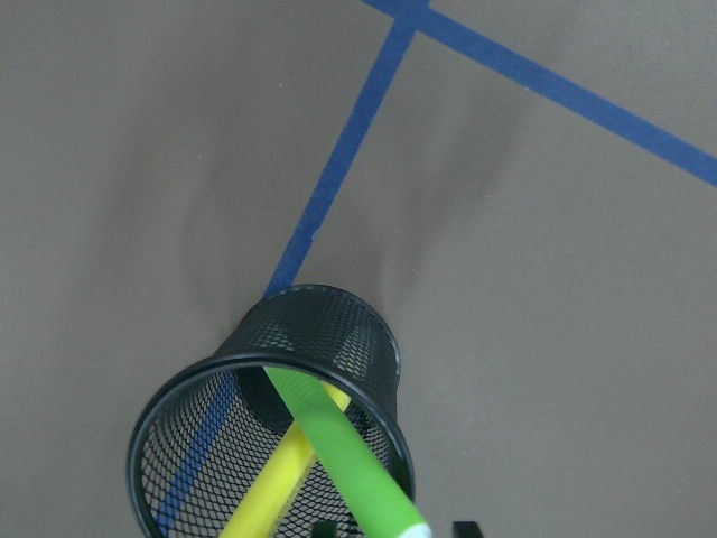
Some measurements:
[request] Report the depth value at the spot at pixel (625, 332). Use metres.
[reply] 0.237 m
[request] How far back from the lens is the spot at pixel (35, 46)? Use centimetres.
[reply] 22.8 cm
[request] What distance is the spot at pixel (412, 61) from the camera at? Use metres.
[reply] 0.218 m
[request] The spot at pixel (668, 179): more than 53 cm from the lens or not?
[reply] no
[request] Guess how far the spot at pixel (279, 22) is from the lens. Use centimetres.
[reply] 21.9 cm
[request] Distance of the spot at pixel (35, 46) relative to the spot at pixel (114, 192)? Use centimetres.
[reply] 7.1 cm
